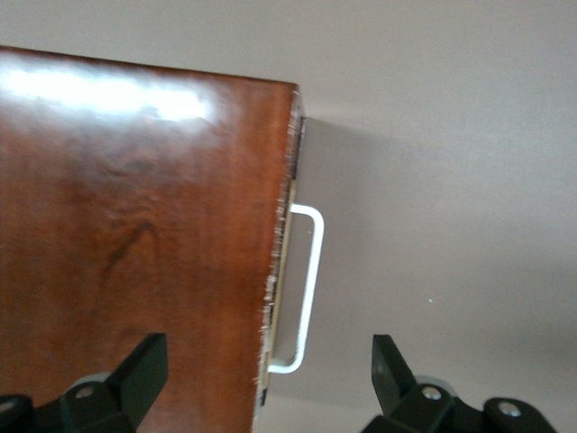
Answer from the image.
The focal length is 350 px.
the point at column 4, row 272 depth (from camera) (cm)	28
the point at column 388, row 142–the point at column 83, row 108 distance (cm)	34
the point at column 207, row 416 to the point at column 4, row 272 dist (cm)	20
